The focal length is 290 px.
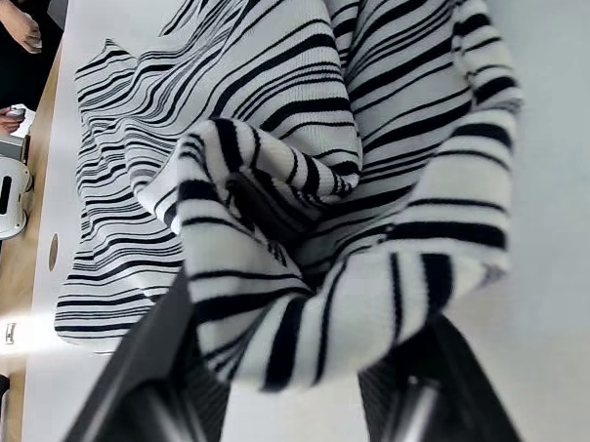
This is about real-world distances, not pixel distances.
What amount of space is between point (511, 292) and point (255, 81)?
0.364 feet

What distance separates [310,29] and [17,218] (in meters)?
0.73

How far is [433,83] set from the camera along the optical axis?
9.3cm

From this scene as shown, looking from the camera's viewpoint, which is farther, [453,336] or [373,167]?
[373,167]

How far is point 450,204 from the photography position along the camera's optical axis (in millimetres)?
61

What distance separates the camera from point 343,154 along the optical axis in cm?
9.3

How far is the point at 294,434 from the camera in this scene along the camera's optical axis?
119mm

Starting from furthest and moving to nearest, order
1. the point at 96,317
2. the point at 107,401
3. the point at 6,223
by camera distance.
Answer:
the point at 6,223
the point at 96,317
the point at 107,401

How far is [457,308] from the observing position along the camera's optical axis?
0.09m

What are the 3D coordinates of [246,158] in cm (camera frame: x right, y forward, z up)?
(-1.2, 7.7, 1.6)

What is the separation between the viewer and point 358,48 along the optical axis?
0.345 feet

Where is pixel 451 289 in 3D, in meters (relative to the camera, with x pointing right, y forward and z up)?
(0.031, 0.057, -0.013)

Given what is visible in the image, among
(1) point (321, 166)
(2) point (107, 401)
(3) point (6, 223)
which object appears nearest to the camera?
(2) point (107, 401)

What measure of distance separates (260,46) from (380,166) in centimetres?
6.3

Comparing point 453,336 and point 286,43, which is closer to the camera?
point 453,336

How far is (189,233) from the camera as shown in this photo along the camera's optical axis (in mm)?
61

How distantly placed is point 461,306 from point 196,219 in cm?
8.6

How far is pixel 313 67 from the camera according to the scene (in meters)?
0.10

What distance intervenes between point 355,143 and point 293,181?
0.086 feet

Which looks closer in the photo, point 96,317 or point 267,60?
point 267,60

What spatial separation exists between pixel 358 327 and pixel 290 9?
0.342 ft

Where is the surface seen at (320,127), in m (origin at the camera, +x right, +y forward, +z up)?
(0.008, 0.096, 0.030)

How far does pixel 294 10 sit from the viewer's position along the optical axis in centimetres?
10.3
